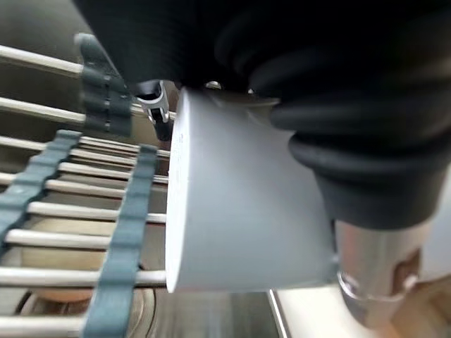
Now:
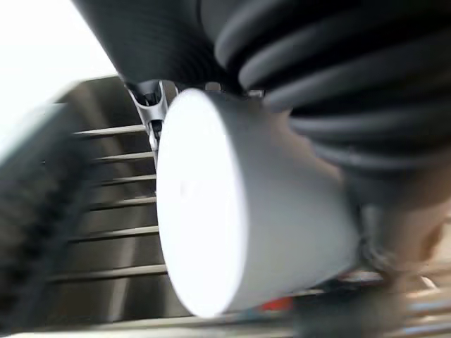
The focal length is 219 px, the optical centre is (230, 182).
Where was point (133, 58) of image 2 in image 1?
on the gripper
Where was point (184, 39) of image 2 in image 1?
on the gripper
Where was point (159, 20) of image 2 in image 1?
on the gripper
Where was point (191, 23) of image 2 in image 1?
on the gripper
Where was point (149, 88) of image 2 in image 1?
on the gripper
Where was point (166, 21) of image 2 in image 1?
on the gripper
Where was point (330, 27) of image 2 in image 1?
on the gripper
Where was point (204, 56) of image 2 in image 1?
on the gripper
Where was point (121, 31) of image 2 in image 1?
on the gripper
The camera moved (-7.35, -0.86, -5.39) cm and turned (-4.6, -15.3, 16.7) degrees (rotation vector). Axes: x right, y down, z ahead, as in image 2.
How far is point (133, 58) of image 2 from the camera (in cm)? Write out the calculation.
Match in image 1: it moves with the camera, so can't triangulate
Depth: about 7.3 cm
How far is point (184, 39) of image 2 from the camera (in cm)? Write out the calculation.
Match in image 1: it moves with the camera, so can't triangulate
Depth: about 6.6 cm
